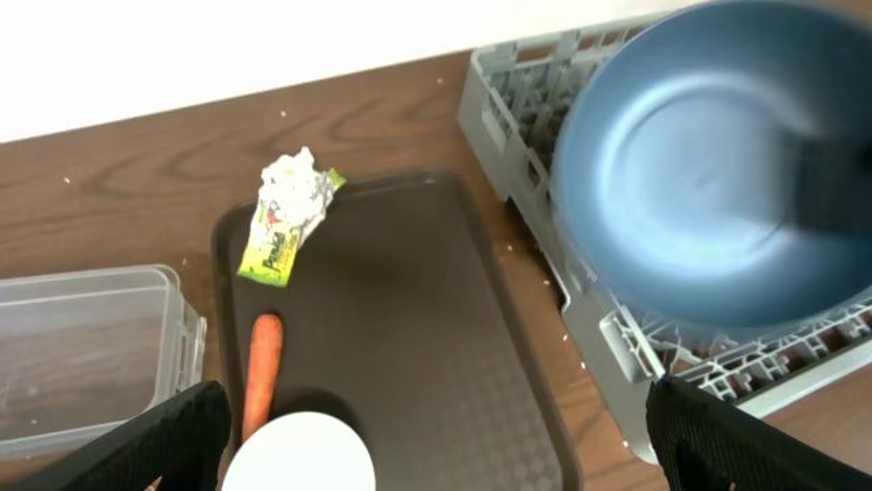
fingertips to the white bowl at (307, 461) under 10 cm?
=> No.
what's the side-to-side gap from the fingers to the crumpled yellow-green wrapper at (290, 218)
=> Left: 16.1 cm.
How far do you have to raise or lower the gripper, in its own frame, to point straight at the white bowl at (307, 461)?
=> Down: 26.4 cm.
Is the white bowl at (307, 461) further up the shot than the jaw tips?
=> No.
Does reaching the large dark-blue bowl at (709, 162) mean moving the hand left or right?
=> Right.
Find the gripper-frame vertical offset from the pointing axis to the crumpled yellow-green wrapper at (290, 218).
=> Down: 11.2 cm.
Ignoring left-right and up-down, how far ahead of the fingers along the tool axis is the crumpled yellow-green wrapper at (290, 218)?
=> 37.3 cm.
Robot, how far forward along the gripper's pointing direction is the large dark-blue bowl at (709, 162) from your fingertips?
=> 22.3 cm.
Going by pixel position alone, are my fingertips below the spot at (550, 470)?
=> No.
